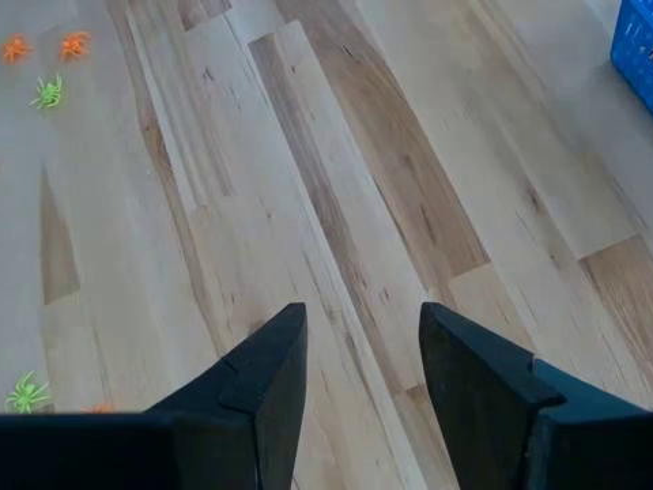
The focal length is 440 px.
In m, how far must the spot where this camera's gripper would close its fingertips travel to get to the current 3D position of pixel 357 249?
0.180

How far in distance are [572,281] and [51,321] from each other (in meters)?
0.353

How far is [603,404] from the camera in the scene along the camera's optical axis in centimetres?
6.0

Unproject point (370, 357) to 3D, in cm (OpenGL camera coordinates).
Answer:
(2.7, -6.8, -27.0)

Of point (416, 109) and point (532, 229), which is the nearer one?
point (532, 229)

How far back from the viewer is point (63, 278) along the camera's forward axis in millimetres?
329

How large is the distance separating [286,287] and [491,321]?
5.07 inches

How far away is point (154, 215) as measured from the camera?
326mm

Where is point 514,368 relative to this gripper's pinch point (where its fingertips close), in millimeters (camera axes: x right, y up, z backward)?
(20, -1, 38)

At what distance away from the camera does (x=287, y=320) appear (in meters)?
0.093

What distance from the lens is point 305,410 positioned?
27.0cm

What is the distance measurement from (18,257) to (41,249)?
21 millimetres

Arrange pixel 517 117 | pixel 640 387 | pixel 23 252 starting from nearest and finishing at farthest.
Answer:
1. pixel 640 387
2. pixel 517 117
3. pixel 23 252

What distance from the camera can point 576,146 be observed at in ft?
0.900

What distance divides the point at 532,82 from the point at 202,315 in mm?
269

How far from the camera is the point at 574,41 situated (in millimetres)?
291

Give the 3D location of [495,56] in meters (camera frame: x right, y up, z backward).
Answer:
(0.115, 0.128, -0.300)

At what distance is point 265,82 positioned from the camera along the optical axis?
334 mm

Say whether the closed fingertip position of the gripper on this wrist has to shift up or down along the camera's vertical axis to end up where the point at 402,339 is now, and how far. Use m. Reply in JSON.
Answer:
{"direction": "down", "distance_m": 0.039}

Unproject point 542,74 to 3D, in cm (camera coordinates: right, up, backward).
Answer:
(14.2, 11.3, -29.0)

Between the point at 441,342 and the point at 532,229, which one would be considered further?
the point at 532,229

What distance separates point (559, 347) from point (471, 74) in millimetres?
185

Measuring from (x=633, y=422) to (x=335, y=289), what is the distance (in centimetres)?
24.3

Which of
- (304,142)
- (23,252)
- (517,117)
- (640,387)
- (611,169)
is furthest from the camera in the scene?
(23,252)

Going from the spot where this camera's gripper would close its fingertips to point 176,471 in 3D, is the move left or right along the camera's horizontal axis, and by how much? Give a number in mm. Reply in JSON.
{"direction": "left", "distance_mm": 23}

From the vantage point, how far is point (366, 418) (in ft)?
0.858
